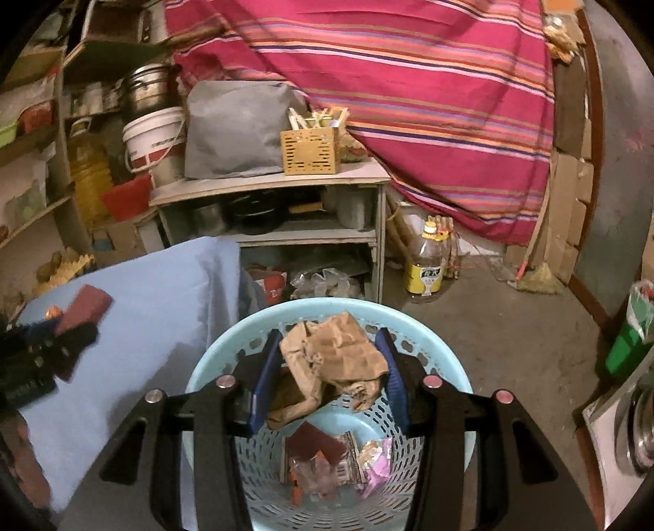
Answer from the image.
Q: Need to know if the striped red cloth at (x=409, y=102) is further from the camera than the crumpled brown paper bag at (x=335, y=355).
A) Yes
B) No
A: A
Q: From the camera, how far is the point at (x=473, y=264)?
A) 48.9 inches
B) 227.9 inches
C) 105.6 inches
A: A
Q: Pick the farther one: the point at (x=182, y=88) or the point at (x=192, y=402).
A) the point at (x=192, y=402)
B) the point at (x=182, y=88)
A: B
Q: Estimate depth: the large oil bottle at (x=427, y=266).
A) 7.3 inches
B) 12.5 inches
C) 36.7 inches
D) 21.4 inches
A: C
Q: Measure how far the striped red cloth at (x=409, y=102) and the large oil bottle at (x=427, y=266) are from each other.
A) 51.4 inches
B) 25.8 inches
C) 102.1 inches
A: B
